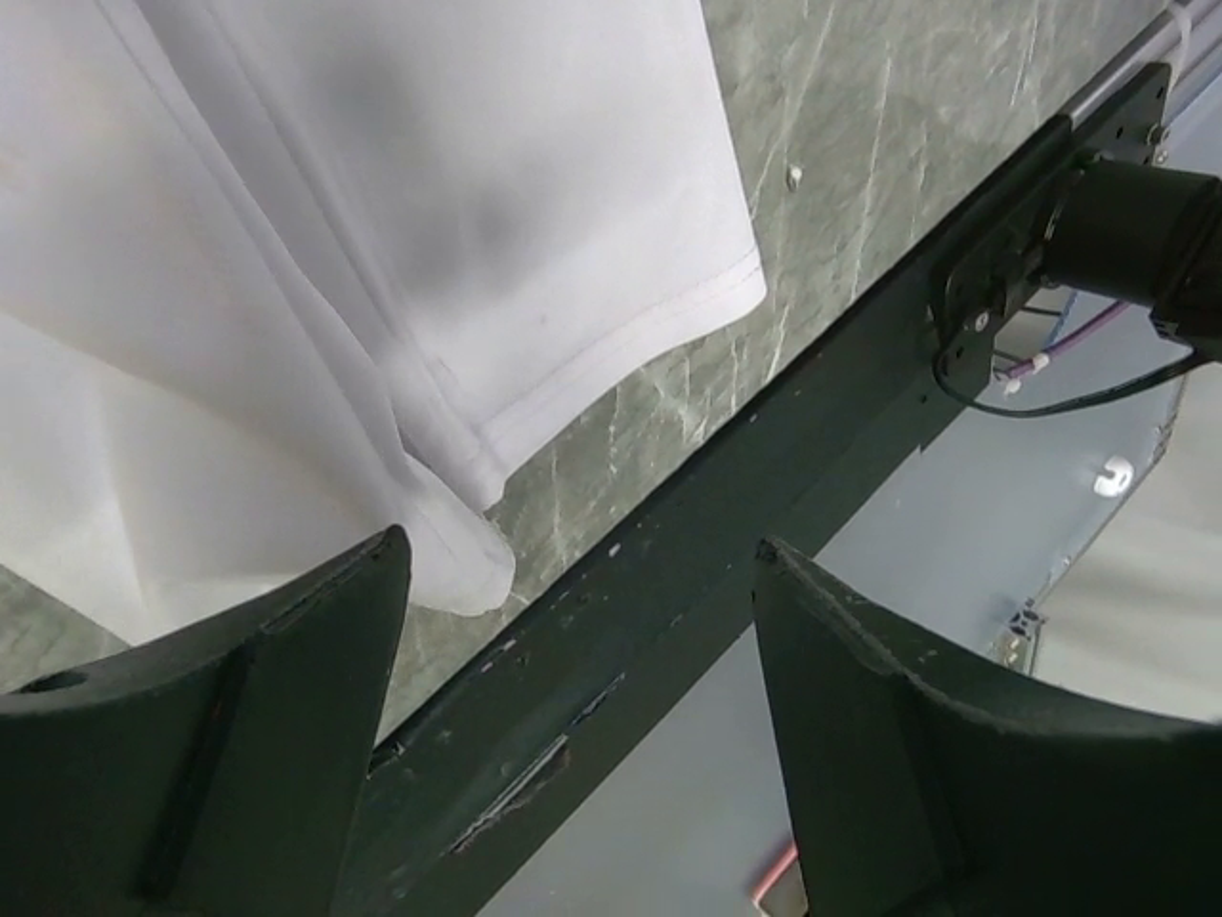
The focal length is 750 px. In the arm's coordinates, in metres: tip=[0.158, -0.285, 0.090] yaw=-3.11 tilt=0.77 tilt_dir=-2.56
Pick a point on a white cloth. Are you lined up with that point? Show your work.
White cloth: pixel (333, 249)
Going straight down, the gripper lands at: (400, 415)
Offset right in the image ≈ -0.012 m
Offset up in the image ≈ 0.046 m
Image right, in the arm's axes = (cos(yaw), sin(yaw)) = (cos(-3.11), sin(-3.11)) = (-1.000, -0.032)
Image up, in the arm's axes = (-sin(yaw), cos(yaw)) = (0.032, -1.000)
Move = offset right · image right + offset up · image up = -0.012 · (-1.000, -0.032) + 0.046 · (0.032, -1.000) = (0.013, -0.046) m
Target = tip + move = (0.158, -0.285) + (0.013, -0.046) = (0.171, -0.331) m
Length of the move = √(0.013² + (-0.046)²) = 0.048 m
Lined up (within 0.02 m)? 0.048 ≥ 0.02, so no
